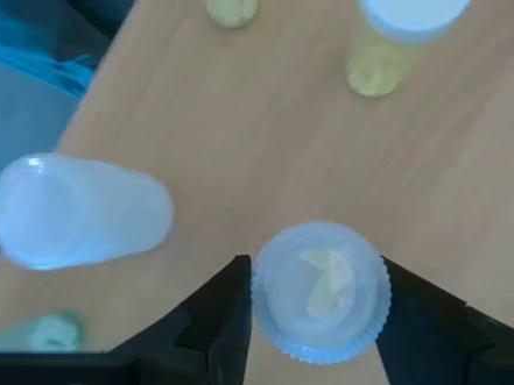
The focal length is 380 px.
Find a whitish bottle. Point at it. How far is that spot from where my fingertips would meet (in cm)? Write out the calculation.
Where the fingertips would meet: pixel (306, 268), depth ≈ 10.9 cm
Whitish bottle: pixel (79, 215), depth ≈ 10.0 cm
Ahead = object depth - fingertip depth = 10.0 - 10.9 = -0.9 cm
Right of the fingertips ≈ -6.2 cm
Down from the fingertips ≈ -1.6 cm
Distance = sqrt(ahead^2 + right^2 + down^2) = sqrt((-0.9)^2 + (-6.2)^2 + (-1.6)^2) = 6.5 cm
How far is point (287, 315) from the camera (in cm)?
7.9
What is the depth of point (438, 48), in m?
0.148
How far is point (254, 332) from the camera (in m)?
0.153
